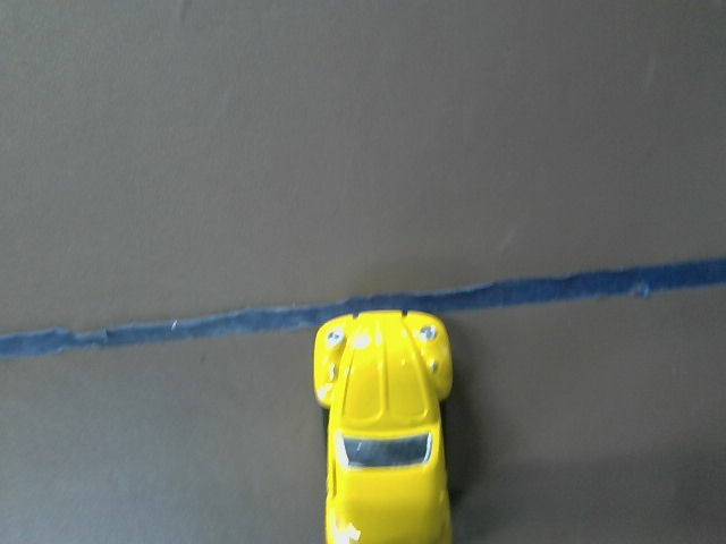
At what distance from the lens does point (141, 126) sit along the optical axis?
0.590 ft

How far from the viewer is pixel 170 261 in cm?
19.1

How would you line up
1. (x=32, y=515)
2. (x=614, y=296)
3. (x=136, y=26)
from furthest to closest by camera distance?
(x=32, y=515)
(x=614, y=296)
(x=136, y=26)

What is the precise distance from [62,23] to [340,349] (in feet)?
0.46

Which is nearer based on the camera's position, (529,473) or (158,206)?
(158,206)

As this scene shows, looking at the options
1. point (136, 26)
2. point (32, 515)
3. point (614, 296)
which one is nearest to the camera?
point (136, 26)

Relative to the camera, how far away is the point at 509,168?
0.18m

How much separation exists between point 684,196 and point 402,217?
0.10 m

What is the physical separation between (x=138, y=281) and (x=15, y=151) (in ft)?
0.20

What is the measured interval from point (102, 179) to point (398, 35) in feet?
0.37

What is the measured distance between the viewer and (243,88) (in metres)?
0.18

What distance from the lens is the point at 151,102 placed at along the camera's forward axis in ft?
0.58

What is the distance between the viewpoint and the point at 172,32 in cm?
17.3

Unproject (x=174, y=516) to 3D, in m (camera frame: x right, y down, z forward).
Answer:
(-0.078, 0.099, 0.216)

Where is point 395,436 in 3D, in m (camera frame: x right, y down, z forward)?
(0.010, 0.053, 0.173)

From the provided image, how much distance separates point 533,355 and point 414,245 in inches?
2.45

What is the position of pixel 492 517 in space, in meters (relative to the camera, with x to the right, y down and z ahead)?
(0.053, 0.099, 0.215)

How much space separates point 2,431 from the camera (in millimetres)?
207

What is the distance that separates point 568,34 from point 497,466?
160 mm

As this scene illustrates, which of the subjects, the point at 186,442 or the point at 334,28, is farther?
the point at 186,442

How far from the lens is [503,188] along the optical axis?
18.4 centimetres

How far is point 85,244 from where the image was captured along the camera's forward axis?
18.9cm
